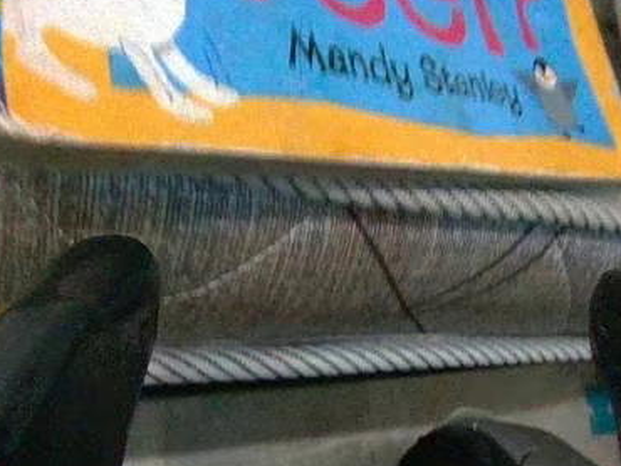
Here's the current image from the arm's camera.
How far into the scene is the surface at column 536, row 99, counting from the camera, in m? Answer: 0.162 meters
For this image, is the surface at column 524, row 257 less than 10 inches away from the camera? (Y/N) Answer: Y
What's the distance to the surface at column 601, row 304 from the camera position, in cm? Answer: 9.7 centimeters
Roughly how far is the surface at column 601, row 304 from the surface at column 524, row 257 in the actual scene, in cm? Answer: 8.4 centimeters
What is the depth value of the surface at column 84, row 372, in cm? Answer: 7.1 centimeters
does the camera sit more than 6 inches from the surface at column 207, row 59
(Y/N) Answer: N
